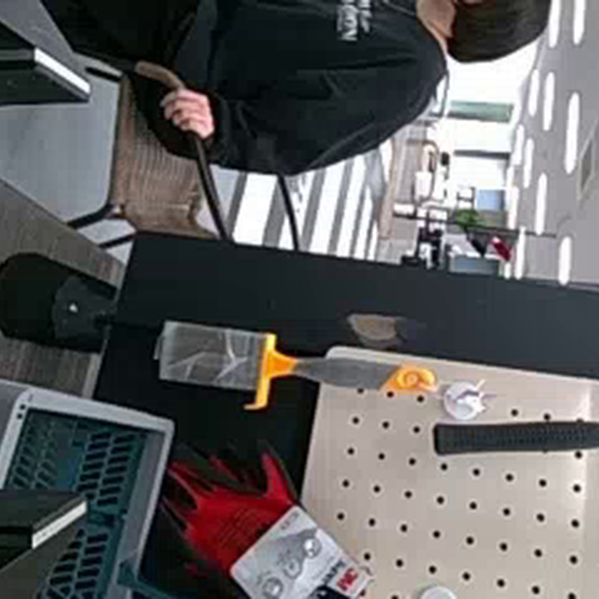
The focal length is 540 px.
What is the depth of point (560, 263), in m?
4.08
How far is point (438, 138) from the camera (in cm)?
494.4
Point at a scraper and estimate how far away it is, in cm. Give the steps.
Location: (213, 355)
Edges: (158, 358), (423, 391)
Apparent size = √((423 - 158)² + (391 - 358)²) = 267 px
Real size ≈ 23.6 cm
Depth = focal length × real size / apparent size = 540 × 23.6 / 267 = 47.7 cm
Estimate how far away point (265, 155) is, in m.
1.07
